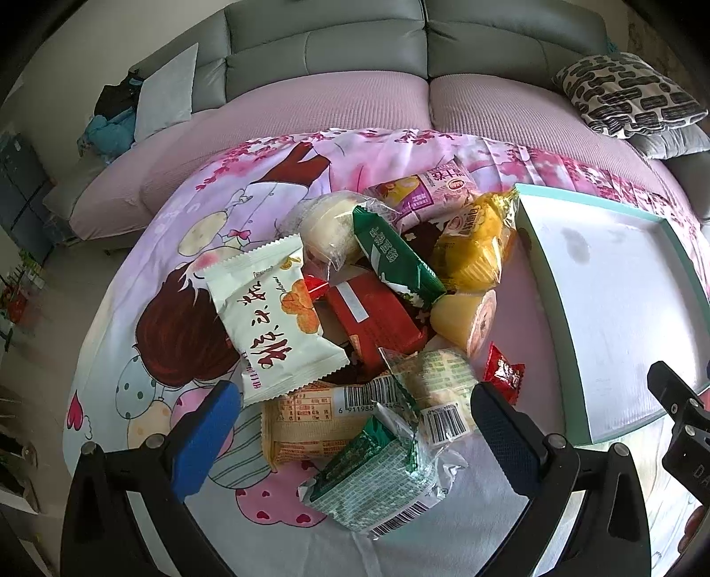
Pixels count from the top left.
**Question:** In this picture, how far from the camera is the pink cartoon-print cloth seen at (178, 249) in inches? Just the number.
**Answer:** 10.2

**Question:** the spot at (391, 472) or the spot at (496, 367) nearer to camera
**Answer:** spot at (391, 472)

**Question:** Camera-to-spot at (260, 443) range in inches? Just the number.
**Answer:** 6.2

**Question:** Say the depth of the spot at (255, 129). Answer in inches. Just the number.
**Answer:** 17.7

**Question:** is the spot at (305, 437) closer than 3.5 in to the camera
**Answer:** No.

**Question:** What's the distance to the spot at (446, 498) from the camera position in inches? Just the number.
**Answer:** 5.0

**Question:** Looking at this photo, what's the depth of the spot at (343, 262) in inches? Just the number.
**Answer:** 7.7

